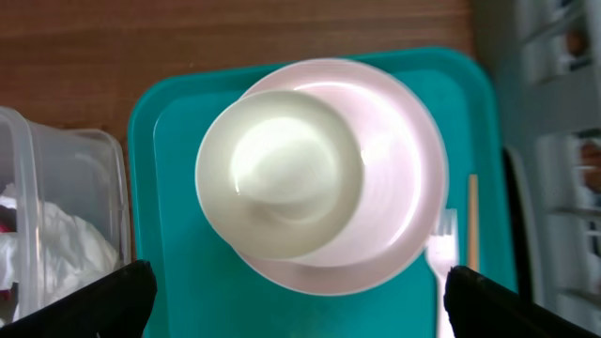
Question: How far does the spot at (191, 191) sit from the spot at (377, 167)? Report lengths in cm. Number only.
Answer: 16.1

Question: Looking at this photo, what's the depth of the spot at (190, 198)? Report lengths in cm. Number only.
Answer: 26.6

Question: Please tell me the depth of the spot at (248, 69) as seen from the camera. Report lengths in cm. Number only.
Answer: 25.4

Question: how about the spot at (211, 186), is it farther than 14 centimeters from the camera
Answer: Yes

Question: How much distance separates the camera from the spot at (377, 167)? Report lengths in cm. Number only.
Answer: 25.3

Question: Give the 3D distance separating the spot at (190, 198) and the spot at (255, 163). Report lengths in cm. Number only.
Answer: 6.7

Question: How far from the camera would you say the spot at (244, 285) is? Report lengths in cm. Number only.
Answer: 26.1

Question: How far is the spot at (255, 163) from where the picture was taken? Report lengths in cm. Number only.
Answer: 25.5

